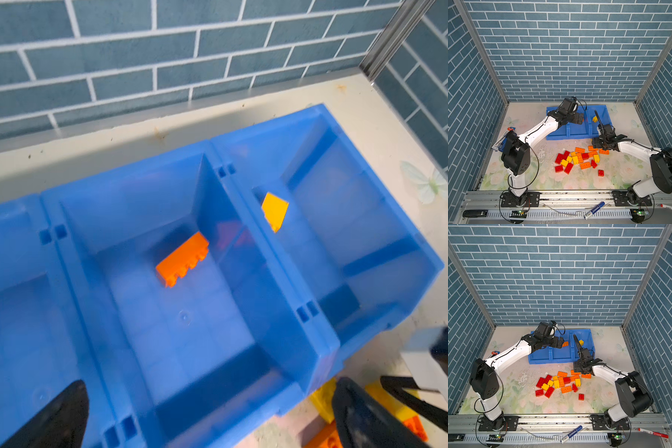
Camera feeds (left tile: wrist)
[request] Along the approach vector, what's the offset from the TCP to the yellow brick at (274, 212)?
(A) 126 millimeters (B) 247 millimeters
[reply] (B)
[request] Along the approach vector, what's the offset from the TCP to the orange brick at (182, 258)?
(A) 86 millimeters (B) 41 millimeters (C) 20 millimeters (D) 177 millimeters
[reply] (D)
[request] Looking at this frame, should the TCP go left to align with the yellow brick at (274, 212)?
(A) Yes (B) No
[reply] (B)
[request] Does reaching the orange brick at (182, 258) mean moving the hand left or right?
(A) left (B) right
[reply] (A)
